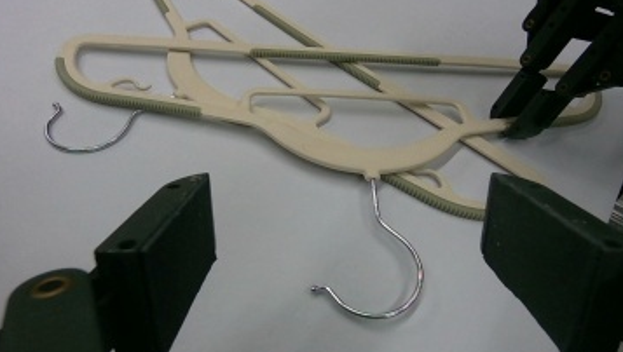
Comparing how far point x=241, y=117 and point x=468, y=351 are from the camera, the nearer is point x=468, y=351.
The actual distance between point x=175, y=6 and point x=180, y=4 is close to 0.6 cm.
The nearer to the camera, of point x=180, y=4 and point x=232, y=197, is point x=232, y=197.
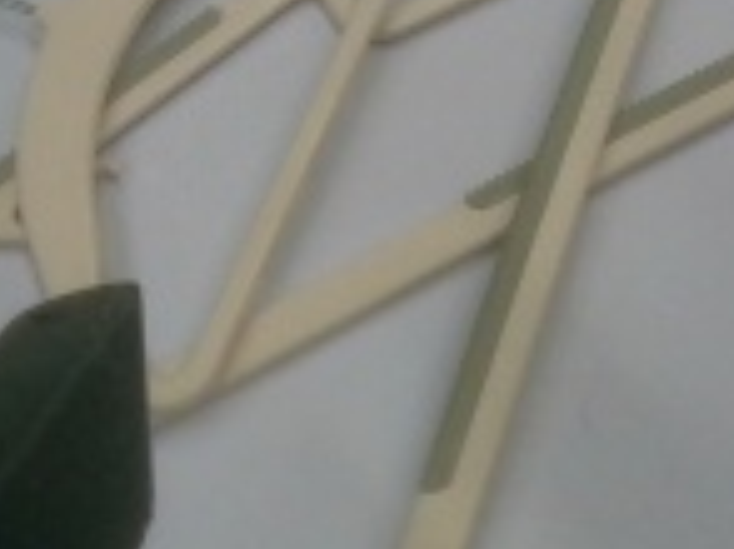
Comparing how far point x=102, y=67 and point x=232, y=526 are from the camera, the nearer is point x=232, y=526.
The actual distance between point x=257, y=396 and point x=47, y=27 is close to 10.4 cm.
